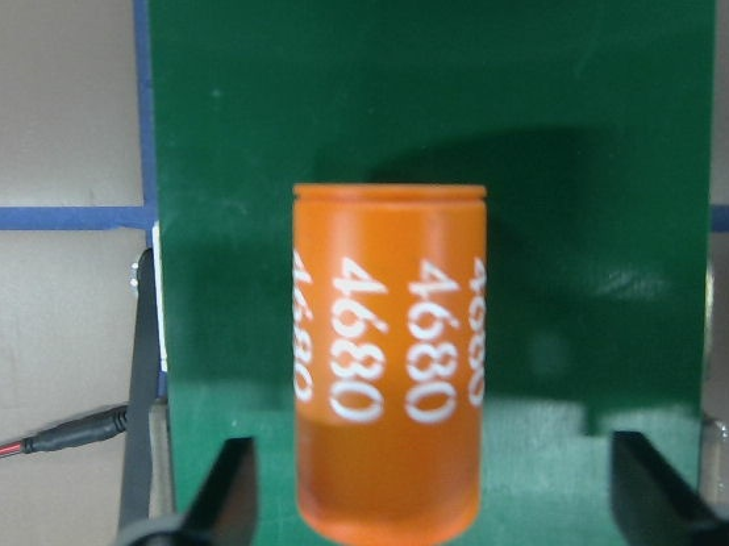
Q: How much should the hand move in the plane normal to the approach direction to point right at the plain orange cylinder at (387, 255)? Roughly is fine.
A: 1 cm to the left, 6 cm up
Q: what is distance of the plain orange cylinder to the camera
Roughly is fine.
A: 12 cm
